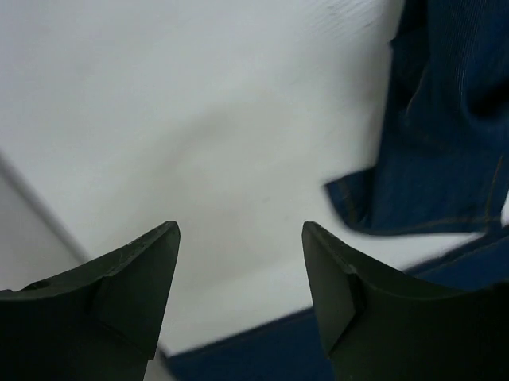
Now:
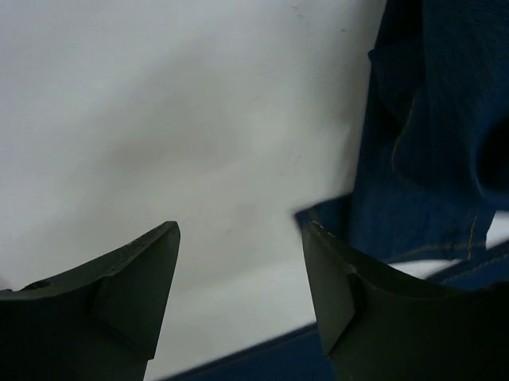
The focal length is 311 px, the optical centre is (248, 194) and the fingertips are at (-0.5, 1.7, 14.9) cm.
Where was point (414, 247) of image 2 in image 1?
[434, 219]
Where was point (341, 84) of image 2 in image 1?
[367, 69]
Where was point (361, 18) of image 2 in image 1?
[385, 13]
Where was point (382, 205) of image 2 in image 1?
[403, 175]
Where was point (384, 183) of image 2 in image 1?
[405, 155]
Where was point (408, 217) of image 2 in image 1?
[427, 188]
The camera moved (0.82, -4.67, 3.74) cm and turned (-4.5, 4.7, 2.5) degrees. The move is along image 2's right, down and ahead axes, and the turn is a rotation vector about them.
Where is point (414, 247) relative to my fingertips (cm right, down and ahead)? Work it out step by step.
Match in image 1: (434, 219)
Lens distortion: small
With the camera's turn undone = (434, 219) rotated by (4.5, -4.7, -2.5) degrees = (401, 187)
Shift in y = 187 - 247 = -60 px
Pixels from centre = 187 - 194 = -7 px
Depth = (focal length * move down - pixels from centre * move ahead) / shift = (311 * (-4.67) - (-7) * 3.74) / (-60) = (-1452.37 - (-26.18)) / (-60) = -1426.19 / (-60) = 23.8 cm
Right of the camera ≈ 12.9 cm
Down from the camera ≈ 4.1 cm
From the fingertips = (right, down, depth) - fingertips = (12.9, 4.1, 23.8) - (-0.5, 1.7, 14.9) = (13.4, 2.4, 8.9) cm
If I closed now, would that point be between the fingertips? no
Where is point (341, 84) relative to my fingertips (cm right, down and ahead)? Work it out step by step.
Match in image 1: (367, 69)
Lens distortion: small
With the camera's turn undone = (367, 69) rotated by (4.5, -4.7, -2.5) degrees = (336, 39)
Shift in y = 39 - 84 = -45 px
Pixels from centre = 39 - 194 = -155 px
Depth = (focal length * move down - pixels from centre * move ahead) / shift = (311 * (-4.67) - (-155) * 3.74) / (-45) = (-1452.37 - (-579.7)) / (-45) = -872.67 / (-45) = 19.4 cm
Right of the camera = (x - centre x) * depth / focal length = (341 - 248) * 19.4 / 311 = 5.8 cm
Down from the camera = (y - centre y) * depth / focal length = (84 - 194) * 19.4 / 311 = -6.9 cm
From the fingertips = (right, down, depth) - fingertips = (5.8, -6.9, 19.4) - (-0.5, 1.7, 14.9) = (6.3, -8.6, 4.5) cm
If I closed now, would that point be between the fingertips? no
